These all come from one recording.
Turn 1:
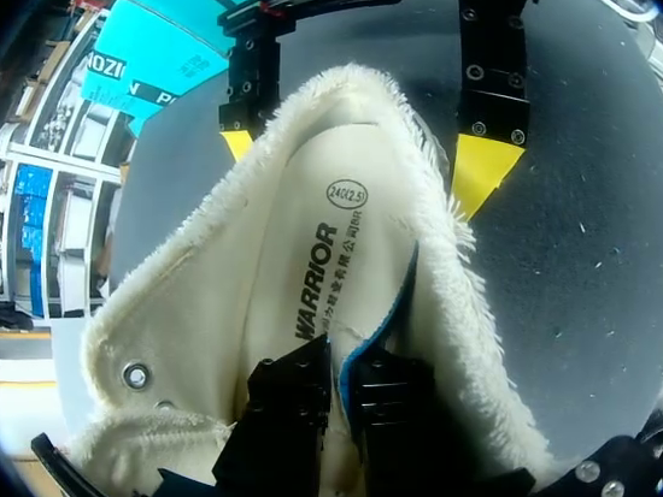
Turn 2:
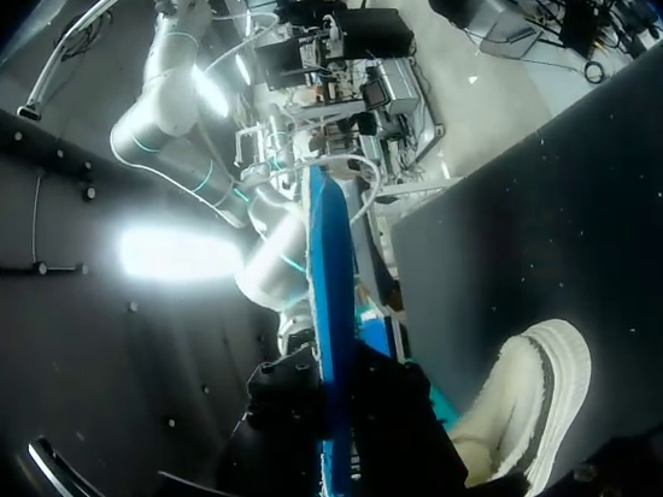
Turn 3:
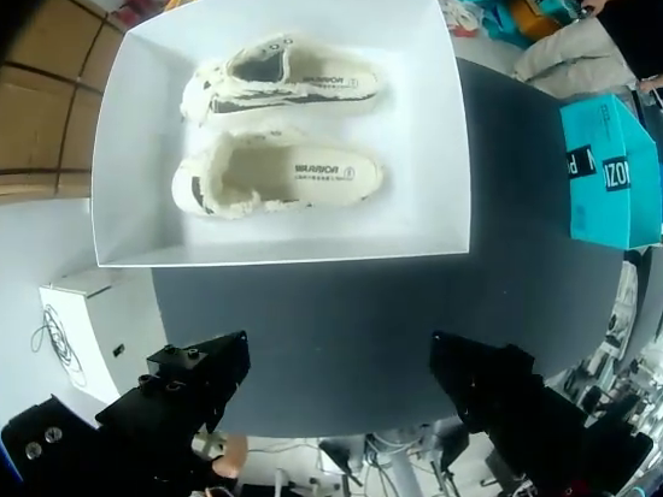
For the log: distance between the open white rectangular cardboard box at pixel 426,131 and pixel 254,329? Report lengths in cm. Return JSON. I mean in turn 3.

{"result_cm": 35.3}

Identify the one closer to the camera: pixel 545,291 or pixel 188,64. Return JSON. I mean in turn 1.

{"result": "pixel 545,291"}

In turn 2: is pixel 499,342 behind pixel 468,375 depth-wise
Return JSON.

{"result": false}

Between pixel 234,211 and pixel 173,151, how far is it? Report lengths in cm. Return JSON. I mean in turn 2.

{"result_cm": 23.6}

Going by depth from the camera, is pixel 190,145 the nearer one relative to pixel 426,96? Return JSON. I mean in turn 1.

{"result": false}

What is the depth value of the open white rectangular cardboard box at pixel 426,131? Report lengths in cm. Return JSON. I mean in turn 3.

{"result_cm": 27.6}

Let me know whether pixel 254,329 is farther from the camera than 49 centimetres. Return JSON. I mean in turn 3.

{"result": false}

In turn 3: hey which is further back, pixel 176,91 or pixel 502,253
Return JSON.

{"result": "pixel 502,253"}

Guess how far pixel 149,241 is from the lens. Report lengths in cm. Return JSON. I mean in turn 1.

{"result_cm": 23.7}

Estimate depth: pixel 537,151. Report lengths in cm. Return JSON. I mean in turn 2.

{"result_cm": 13.4}

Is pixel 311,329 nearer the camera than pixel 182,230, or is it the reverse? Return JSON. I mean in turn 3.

{"result": "pixel 182,230"}

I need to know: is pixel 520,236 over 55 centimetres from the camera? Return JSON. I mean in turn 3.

{"result": false}

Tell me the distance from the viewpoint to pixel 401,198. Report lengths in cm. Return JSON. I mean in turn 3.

{"result_cm": 31.9}

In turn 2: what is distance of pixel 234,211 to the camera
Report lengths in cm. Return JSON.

{"result_cm": 65.7}

